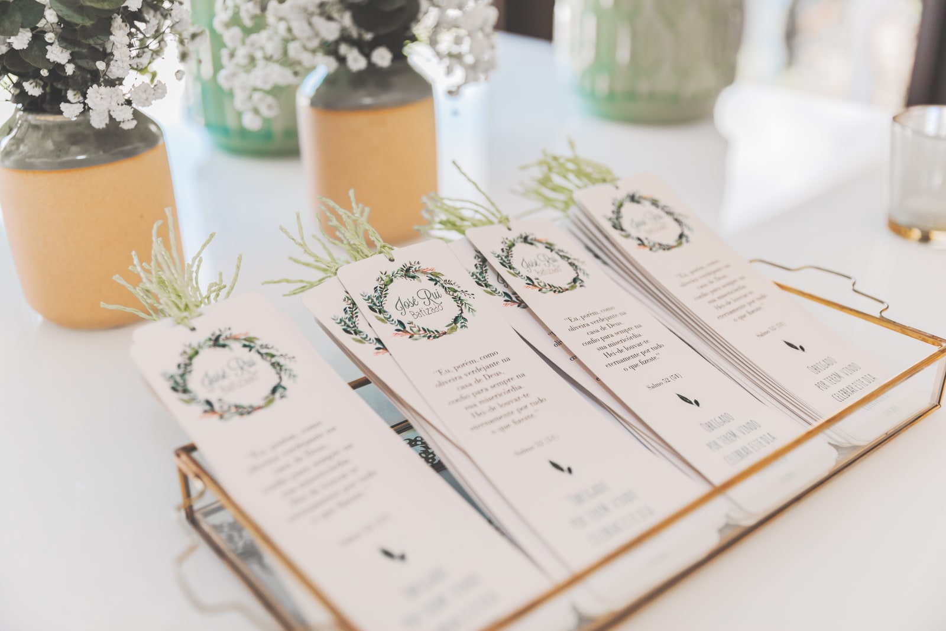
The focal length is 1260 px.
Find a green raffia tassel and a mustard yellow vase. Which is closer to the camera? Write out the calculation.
Green raffia tassel: pixel (173, 282), depth ~ 42.3 cm
Mustard yellow vase: pixel (370, 142), depth ~ 60.8 cm
Compare the depths: 42.3 < 60.8
Closer: green raffia tassel
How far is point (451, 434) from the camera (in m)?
0.412
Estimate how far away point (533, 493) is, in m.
0.397
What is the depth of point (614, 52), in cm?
82.1
